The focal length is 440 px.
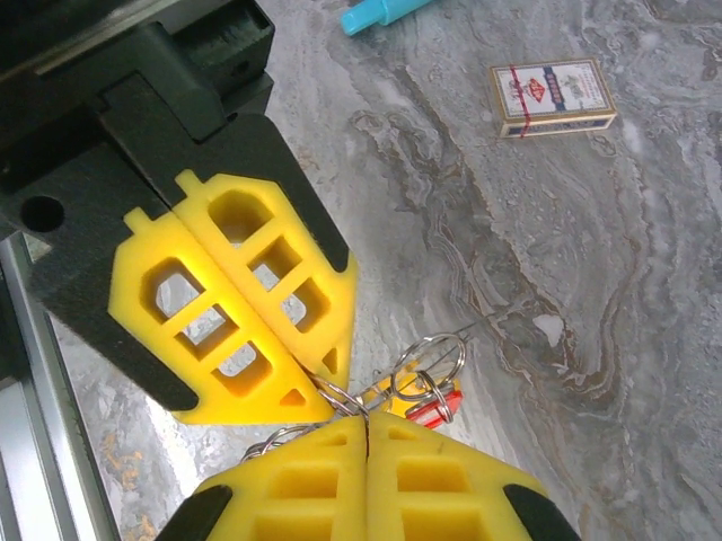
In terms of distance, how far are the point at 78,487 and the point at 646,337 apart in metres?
0.370

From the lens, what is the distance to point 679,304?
29.3 centimetres

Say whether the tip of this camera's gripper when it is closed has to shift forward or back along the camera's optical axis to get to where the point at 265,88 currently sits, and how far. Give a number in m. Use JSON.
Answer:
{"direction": "forward", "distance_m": 0.035}

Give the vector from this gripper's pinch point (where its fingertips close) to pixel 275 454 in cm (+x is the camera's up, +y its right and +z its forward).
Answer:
(0.5, -1.6, -2.0)

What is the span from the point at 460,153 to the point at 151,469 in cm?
30.7

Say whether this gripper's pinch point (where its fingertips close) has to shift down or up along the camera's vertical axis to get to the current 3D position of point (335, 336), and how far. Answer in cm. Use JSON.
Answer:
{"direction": "up", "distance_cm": 2.0}

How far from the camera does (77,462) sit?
270 mm

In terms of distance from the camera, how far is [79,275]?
72mm

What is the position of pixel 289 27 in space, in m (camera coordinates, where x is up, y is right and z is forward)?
(0.227, -0.068, 0.407)

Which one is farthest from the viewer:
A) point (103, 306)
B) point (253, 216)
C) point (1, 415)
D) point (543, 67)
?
point (543, 67)

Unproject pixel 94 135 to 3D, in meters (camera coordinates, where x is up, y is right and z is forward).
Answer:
(0.024, -0.048, 0.078)

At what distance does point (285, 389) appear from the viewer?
9.7 cm

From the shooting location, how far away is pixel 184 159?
3.08 inches

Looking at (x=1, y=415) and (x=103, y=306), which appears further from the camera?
(x=1, y=415)

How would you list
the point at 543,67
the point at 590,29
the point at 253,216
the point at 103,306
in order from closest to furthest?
the point at 103,306
the point at 253,216
the point at 543,67
the point at 590,29

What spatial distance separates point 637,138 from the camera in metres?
0.346

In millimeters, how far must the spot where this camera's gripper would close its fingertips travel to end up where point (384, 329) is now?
202

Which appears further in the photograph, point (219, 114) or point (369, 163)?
point (369, 163)

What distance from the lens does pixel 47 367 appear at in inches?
11.54

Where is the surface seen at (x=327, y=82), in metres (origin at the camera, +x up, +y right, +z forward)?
(0.163, -0.030, 0.379)

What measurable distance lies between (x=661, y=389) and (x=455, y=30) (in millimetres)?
335

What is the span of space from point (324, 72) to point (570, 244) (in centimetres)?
24.9

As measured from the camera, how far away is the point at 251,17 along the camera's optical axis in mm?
107

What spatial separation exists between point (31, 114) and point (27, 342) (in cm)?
30.2

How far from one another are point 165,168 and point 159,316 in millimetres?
28

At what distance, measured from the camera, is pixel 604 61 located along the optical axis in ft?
1.240

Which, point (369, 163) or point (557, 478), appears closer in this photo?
point (557, 478)
